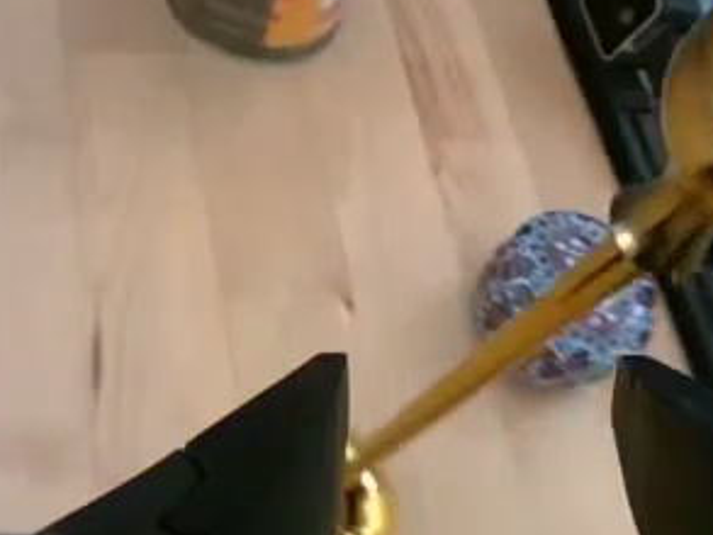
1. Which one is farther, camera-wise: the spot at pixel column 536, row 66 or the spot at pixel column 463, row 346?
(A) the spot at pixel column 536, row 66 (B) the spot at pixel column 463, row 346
A
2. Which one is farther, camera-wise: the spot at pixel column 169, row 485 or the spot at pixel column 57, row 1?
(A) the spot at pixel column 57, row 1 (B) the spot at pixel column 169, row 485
A
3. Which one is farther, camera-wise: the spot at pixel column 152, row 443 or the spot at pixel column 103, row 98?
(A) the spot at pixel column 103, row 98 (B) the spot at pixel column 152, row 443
A
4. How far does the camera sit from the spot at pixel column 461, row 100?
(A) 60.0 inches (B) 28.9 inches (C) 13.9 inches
C
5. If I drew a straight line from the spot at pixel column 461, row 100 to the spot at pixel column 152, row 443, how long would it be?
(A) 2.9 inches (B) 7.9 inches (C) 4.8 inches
B
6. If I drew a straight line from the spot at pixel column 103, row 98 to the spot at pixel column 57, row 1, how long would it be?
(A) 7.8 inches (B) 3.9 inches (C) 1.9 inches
C
